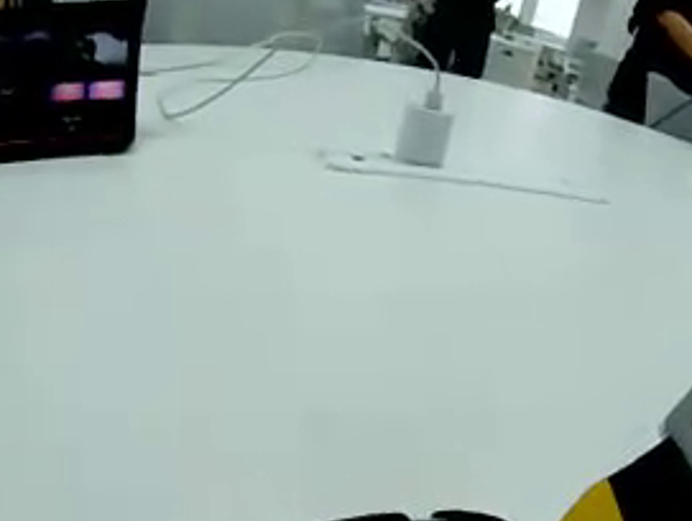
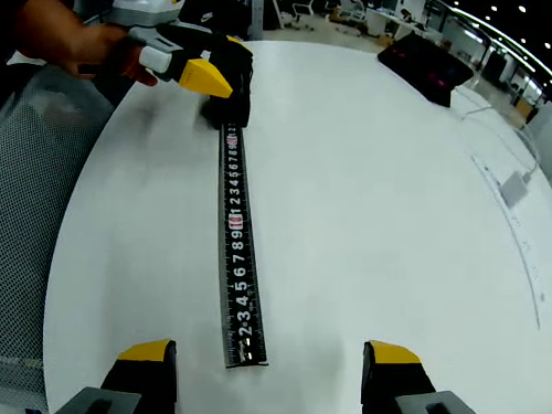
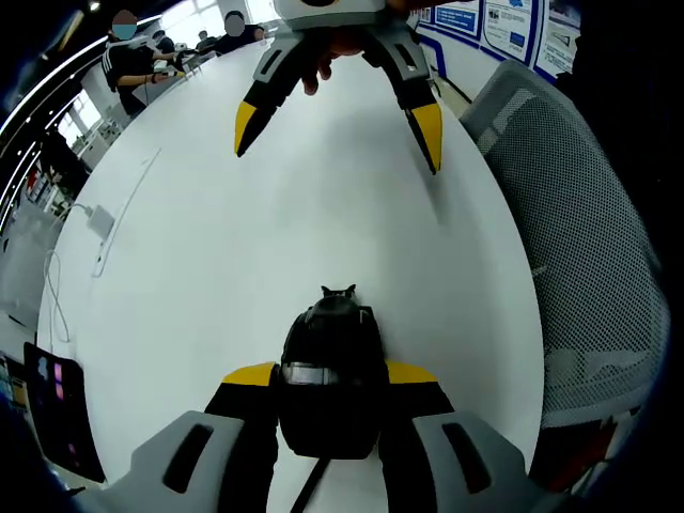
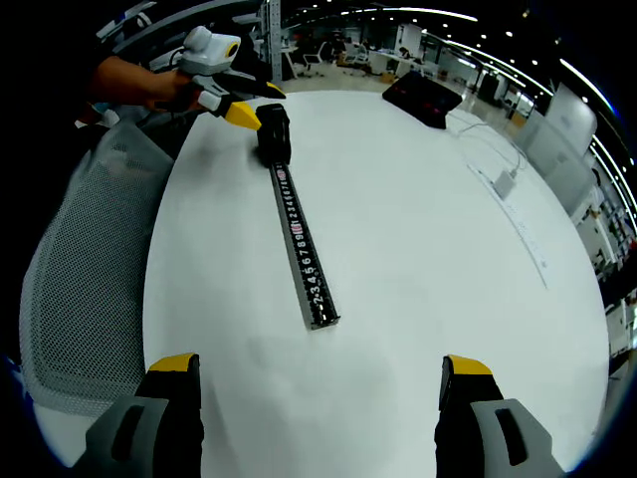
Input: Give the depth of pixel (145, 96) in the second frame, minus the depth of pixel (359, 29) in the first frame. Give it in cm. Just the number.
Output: -74.4
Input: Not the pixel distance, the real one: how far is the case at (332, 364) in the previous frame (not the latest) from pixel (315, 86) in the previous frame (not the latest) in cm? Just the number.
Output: 24.0
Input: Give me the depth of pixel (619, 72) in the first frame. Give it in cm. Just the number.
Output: 137.9
